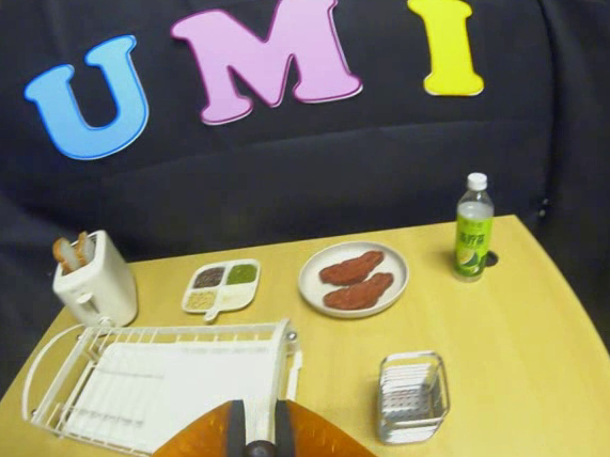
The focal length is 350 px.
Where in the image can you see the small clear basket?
(412, 396)

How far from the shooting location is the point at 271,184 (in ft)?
2.650

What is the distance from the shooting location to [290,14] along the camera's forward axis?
1.966 ft

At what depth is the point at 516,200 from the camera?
2.863 feet

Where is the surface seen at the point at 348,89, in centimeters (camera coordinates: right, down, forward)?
(10.1, -34.6, 70.0)

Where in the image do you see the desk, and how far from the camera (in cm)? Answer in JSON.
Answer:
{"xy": [533, 378], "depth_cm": 37.7}

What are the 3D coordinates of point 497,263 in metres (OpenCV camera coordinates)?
(0.384, 0.067, 0.619)

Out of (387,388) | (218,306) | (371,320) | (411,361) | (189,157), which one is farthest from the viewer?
(189,157)

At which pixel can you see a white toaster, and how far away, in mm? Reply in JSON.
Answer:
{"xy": [95, 284], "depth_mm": 554}

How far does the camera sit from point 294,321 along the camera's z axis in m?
0.584

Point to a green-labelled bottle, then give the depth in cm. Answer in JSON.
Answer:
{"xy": [474, 229], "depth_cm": 52.7}

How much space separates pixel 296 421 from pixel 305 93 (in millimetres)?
719

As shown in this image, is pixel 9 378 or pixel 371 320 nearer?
pixel 371 320

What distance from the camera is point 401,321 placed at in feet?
1.775

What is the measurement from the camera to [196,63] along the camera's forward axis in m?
0.640

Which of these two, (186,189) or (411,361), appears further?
(186,189)

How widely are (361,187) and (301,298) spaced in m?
0.351

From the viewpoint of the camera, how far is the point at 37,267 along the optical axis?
0.857m

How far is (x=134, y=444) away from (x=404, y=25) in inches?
40.14

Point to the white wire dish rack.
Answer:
(157, 380)

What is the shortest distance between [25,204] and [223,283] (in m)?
0.666

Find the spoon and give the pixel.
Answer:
[261,454]

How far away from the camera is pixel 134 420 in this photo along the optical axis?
40.7cm
